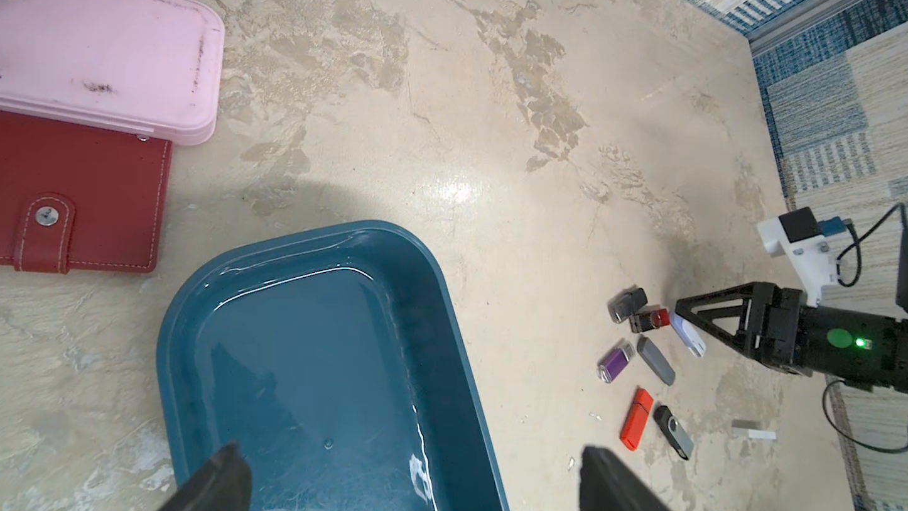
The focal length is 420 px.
Ignoring sideways offset, the orange-red drive is ahead of the fingertips along the tool axis by 23.5 cm.
Ignoring sideways offset, the red case at <38, 194> is ahead of the fingertips along the tool axis by 14.7 cm.
In the gripper's frame, the red case at <38, 194> sits relative to its pointing line, up or down, at 0.2 cm up.
Compared with the fingertips, the red case at <38, 194> sits off to the side by 20.4 cm to the left.
The lateral correction needed for the orange-red drive is to the right.
